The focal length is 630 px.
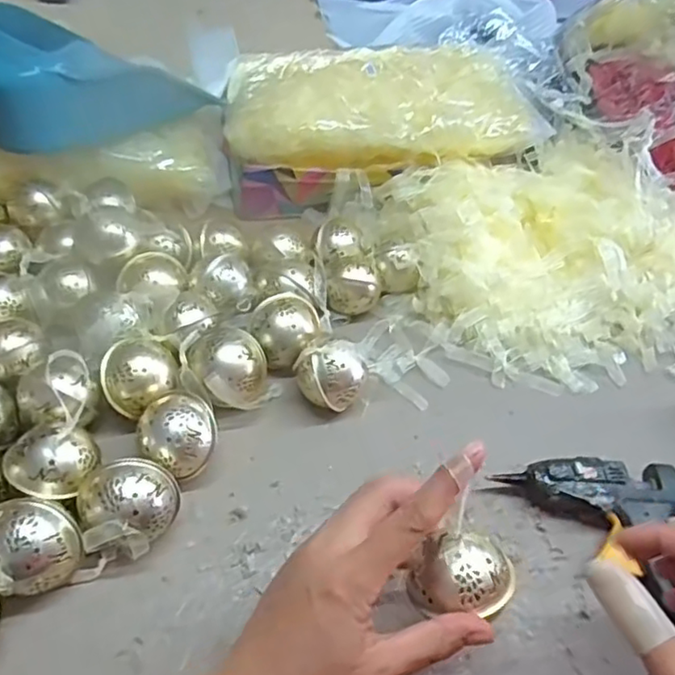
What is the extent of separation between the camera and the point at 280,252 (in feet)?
1.884

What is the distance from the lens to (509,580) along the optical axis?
1.148 ft

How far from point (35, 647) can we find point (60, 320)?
0.820 ft

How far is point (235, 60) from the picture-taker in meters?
0.702

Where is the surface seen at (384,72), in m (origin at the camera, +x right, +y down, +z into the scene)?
(0.048, -0.272, 0.649)

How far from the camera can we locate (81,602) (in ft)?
1.268

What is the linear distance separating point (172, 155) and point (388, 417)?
1.120ft

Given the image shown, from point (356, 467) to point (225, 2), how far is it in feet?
2.884

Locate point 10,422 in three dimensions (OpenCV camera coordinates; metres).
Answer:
(-0.228, 0.059, 0.441)

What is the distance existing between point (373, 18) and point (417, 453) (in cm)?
81.5

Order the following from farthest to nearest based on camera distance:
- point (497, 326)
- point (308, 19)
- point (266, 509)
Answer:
point (308, 19) > point (497, 326) > point (266, 509)

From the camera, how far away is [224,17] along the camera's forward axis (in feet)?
3.431

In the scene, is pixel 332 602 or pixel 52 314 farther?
pixel 52 314

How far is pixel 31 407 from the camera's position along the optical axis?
43.6cm

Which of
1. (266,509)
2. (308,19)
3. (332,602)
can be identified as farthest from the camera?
(308,19)

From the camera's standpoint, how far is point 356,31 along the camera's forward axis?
3.319 ft

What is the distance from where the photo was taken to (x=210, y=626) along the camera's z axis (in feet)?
1.271

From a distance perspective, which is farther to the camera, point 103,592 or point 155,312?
point 155,312

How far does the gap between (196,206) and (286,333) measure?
224 millimetres

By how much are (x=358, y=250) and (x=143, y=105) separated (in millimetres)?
242

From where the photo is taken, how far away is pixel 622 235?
1.940 feet

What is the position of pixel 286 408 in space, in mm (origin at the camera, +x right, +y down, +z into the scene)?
(-40, 56, 498)

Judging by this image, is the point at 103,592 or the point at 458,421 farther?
the point at 458,421
